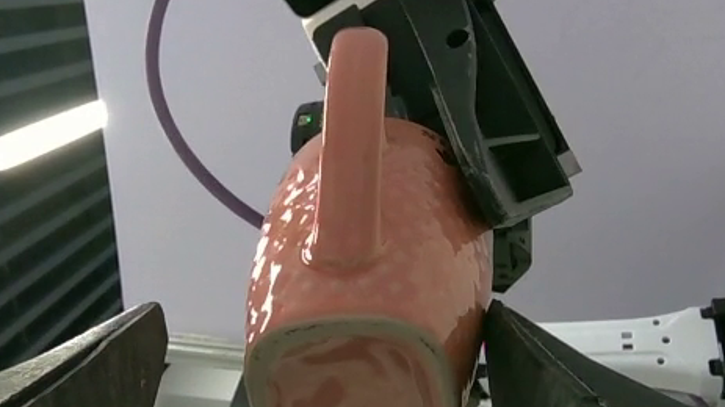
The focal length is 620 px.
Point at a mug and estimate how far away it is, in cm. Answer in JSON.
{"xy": [371, 273], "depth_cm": 11.8}
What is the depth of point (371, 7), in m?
0.230
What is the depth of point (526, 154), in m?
0.214
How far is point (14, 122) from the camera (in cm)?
274.5
